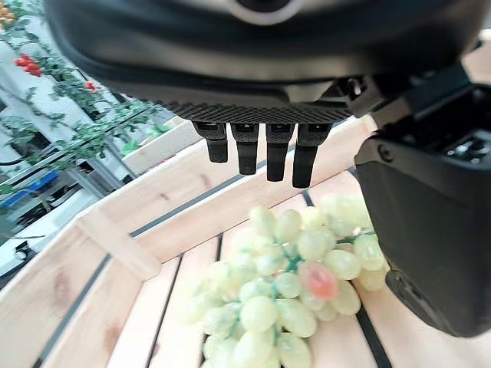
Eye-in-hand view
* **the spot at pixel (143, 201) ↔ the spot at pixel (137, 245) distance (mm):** 65
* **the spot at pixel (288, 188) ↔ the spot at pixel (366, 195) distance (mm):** 249
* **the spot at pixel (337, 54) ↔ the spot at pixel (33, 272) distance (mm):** 337
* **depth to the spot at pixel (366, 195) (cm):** 7.6
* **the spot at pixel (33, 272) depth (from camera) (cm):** 24.2
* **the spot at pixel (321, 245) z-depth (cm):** 16.5
